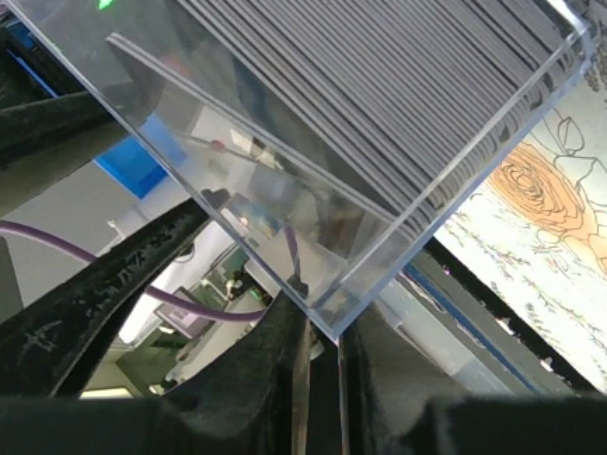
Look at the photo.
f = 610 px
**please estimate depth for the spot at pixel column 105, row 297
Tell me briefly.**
Around 0.104 m.

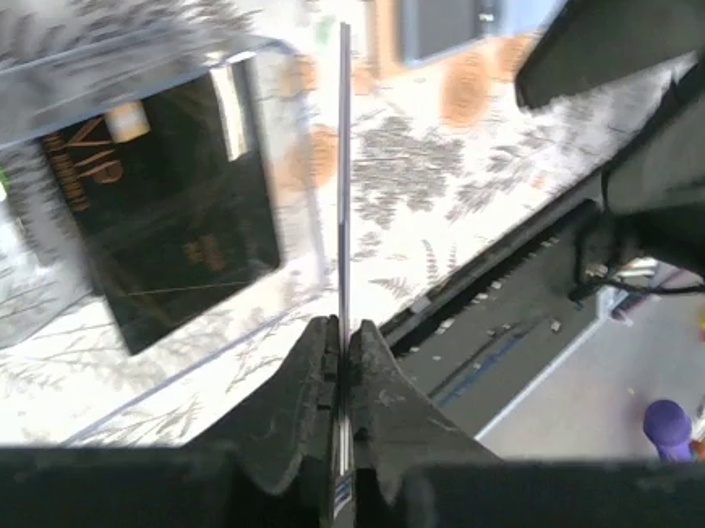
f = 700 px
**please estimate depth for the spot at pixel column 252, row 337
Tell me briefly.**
Around 0.328 m.

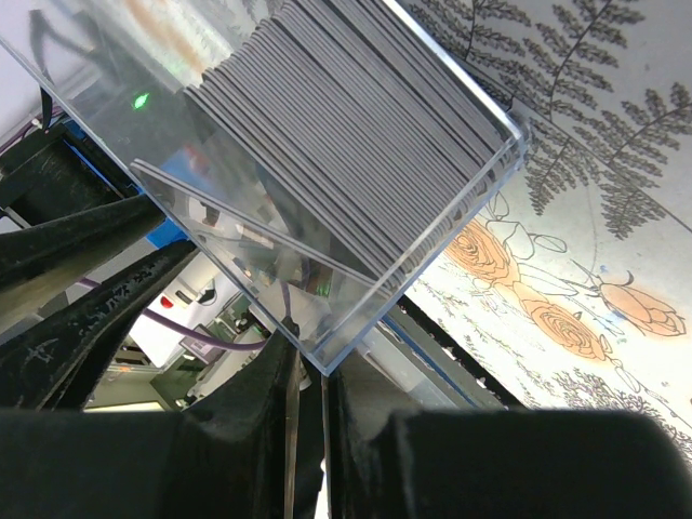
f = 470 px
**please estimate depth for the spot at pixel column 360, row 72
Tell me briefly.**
Around 0.091 m.

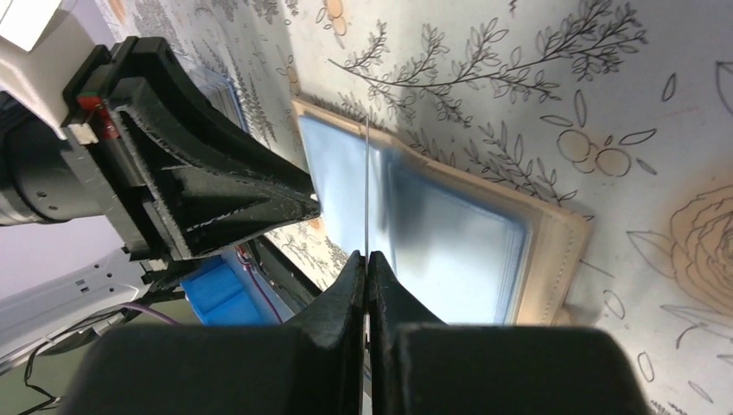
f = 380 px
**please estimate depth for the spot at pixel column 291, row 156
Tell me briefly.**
Around 0.259 m.

